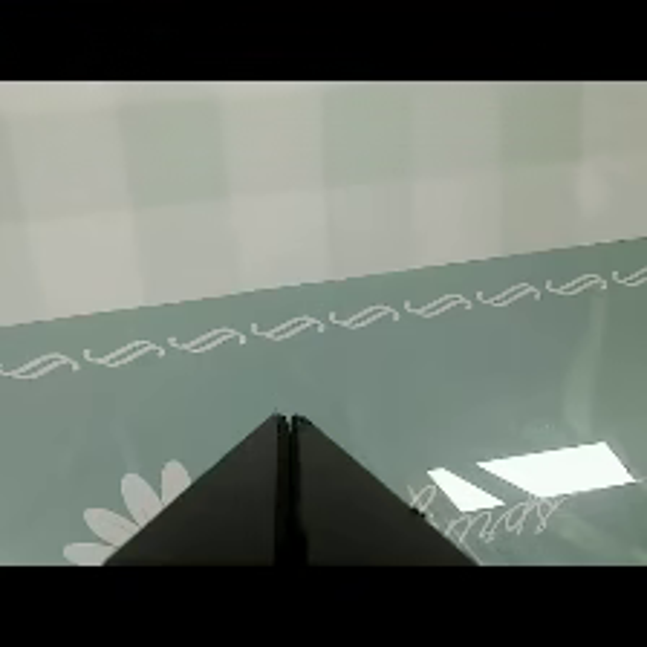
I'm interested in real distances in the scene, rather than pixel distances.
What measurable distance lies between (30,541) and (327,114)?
0.222 m

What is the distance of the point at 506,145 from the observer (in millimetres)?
299

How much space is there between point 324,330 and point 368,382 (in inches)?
1.33

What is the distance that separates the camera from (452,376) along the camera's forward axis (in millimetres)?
327

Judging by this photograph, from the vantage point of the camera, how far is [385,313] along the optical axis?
0.310m

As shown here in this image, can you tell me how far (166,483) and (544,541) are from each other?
0.668 feet

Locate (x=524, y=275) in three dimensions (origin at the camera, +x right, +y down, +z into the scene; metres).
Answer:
(0.103, -0.027, 0.320)

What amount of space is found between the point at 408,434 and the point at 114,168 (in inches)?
7.02

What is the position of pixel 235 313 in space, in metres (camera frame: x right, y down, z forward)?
(-0.028, -0.009, 0.295)

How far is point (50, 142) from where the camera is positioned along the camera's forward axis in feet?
0.849

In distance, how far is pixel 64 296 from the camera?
0.276 meters

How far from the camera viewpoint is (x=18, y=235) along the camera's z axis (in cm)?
26.6

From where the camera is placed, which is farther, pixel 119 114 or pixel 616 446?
pixel 616 446

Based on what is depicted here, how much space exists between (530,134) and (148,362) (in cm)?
19.1

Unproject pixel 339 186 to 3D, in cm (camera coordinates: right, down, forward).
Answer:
(1.6, -6.2, 28.8)

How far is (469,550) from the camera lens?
359 mm

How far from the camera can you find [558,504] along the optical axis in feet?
1.196

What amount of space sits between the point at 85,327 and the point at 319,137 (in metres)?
0.122

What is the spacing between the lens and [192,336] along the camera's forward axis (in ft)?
0.962
